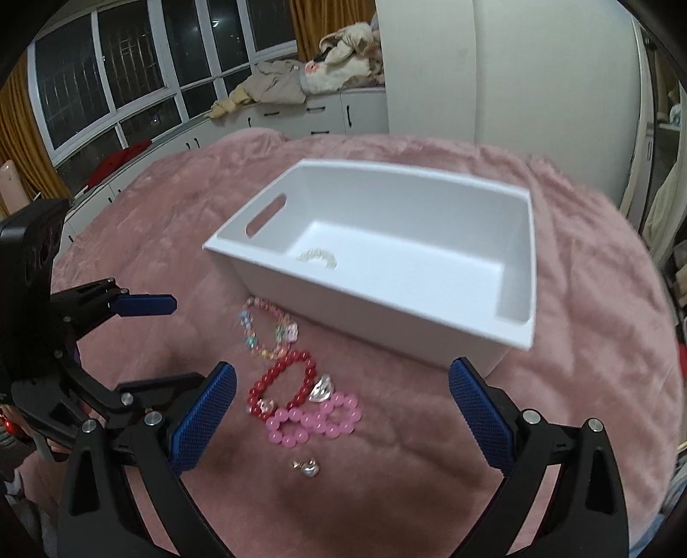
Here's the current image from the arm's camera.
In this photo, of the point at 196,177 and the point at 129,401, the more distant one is the point at 196,177.
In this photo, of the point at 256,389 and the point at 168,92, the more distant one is the point at 168,92.
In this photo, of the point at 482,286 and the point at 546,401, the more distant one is the point at 482,286.
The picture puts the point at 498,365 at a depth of 19.9 cm.
